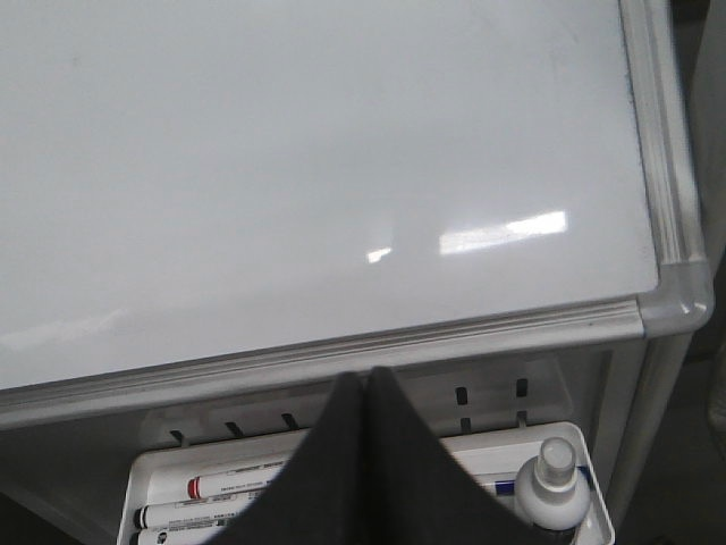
**I'd like the distance from the camera to the spot at pixel (617,424). (in centimetres)**
~38.0 cm.

**Next: depth of the spot at pixel (224,374) minus depth of the spot at pixel (410,404). (in centimetres)**
~16.8 cm.

**Would you say the spot at pixel (229,225) sits under 52 cm away from the camera?**
Yes.

**distance from the spot at pixel (224,374) to the spot at pixel (410,404), in centimetres?**
~18.7 cm.

**Next, the distance between the spot at pixel (707,102) and the spot at pixel (408,383). (in centimetres)**
~21.9 cm.

